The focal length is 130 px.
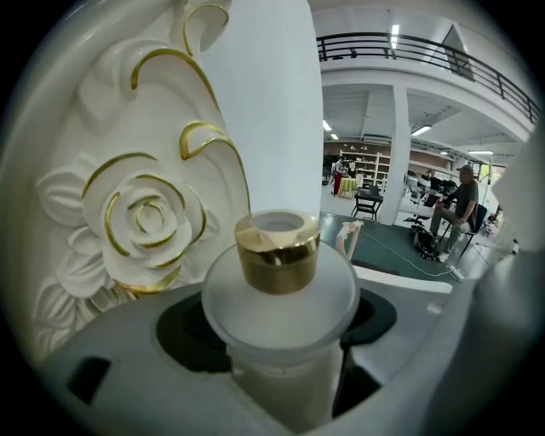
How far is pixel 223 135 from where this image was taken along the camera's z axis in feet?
0.313

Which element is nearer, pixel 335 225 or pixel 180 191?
pixel 180 191

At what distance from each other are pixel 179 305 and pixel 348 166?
5.467 m

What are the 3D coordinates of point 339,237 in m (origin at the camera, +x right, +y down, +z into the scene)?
(0.276, 0.082, 0.522)

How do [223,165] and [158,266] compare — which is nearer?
[158,266]

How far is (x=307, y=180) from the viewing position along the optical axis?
445 mm

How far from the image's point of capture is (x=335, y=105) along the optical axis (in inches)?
97.14

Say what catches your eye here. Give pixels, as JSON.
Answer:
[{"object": "small bottle", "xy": [277, 255]}]

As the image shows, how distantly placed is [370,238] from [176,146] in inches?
93.99

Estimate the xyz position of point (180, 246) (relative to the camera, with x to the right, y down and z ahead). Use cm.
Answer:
(-6.4, 1.9, 7.5)

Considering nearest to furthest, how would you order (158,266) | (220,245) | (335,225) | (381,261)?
(158,266)
(220,245)
(381,261)
(335,225)

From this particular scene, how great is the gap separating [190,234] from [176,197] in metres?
0.027

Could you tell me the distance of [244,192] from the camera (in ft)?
0.426

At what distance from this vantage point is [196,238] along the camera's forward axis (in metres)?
0.086

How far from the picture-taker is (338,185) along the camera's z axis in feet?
14.411

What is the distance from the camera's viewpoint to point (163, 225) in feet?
0.208

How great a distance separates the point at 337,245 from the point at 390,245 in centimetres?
185.2

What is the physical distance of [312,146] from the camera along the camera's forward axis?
43.0 cm
